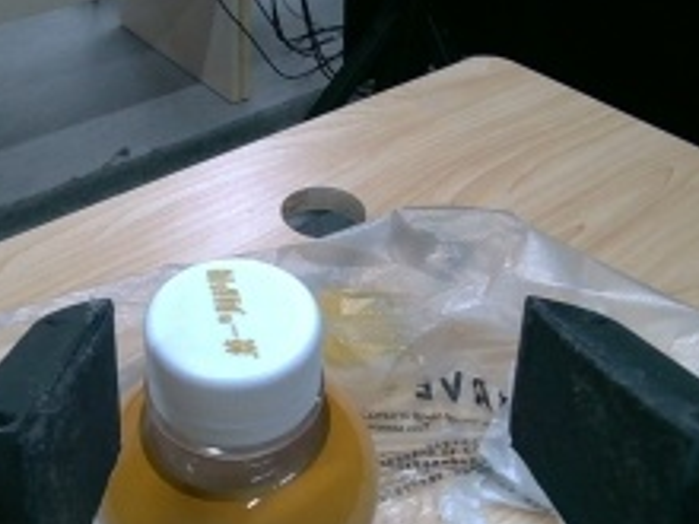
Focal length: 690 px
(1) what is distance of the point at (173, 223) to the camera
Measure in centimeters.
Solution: 38.7 cm
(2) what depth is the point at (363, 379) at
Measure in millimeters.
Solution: 275 mm
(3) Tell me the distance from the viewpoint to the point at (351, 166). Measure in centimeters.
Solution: 44.7 cm
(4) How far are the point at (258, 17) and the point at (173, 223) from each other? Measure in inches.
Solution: 52.7 in
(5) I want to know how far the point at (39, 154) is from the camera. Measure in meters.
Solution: 1.446 m
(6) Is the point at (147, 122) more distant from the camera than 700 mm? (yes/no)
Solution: yes
